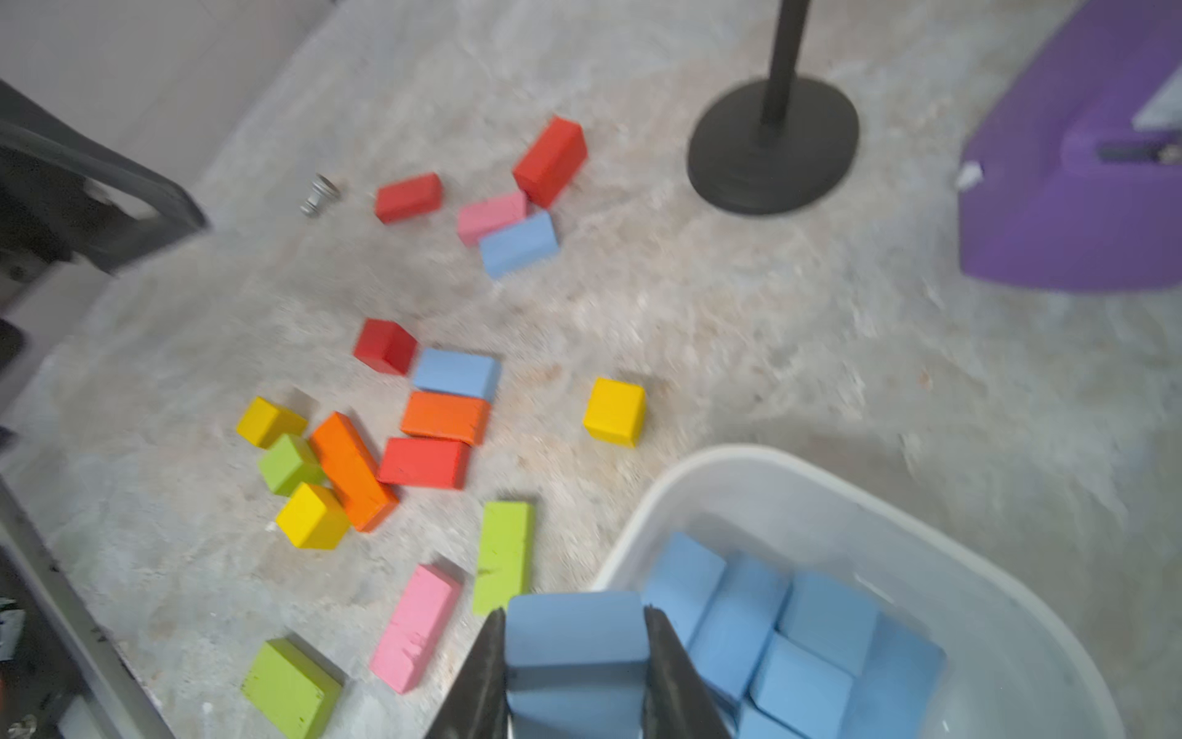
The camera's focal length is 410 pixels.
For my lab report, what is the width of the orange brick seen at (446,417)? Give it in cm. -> About 3 cm.
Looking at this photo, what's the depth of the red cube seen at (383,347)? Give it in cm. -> About 32 cm.
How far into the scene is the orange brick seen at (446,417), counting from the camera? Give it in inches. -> About 12 in.
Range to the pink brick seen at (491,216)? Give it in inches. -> About 14 in.
